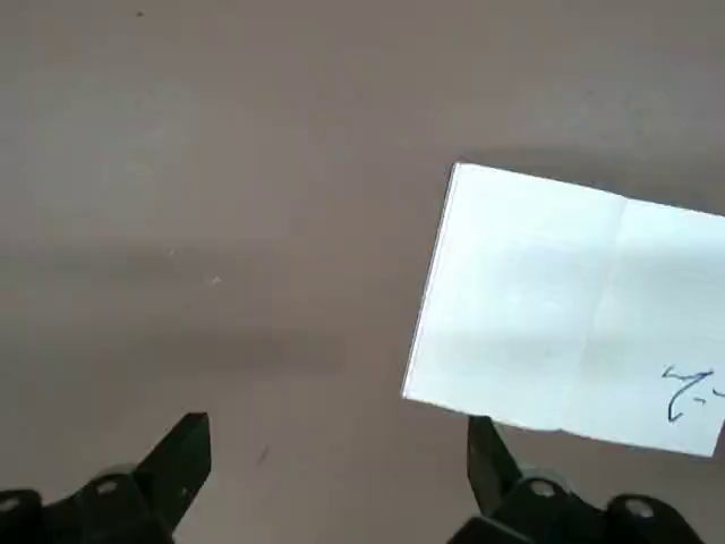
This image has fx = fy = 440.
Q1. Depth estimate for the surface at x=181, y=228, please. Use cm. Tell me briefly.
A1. The surface at x=181, y=228 has a depth from the camera of 37.9 centimetres.

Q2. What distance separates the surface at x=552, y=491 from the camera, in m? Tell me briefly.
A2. Relative to the camera, the surface at x=552, y=491 sits at a depth of 0.094 metres.

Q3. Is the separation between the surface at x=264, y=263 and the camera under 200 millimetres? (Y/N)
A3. N

